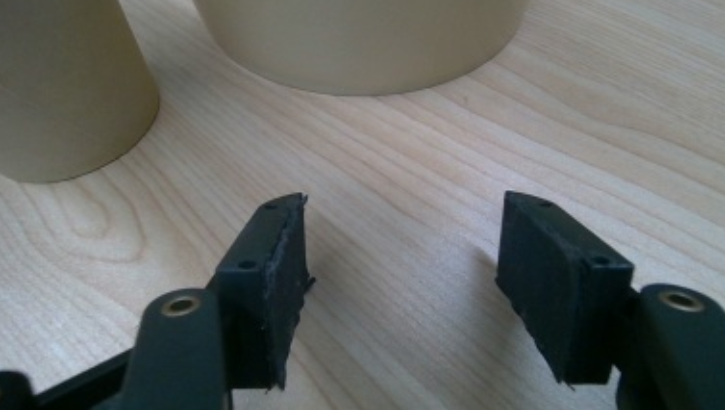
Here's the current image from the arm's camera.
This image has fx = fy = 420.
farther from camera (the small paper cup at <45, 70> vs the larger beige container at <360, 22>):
The larger beige container
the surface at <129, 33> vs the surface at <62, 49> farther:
The surface at <129, 33>
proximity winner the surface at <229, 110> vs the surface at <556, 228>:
The surface at <556, 228>
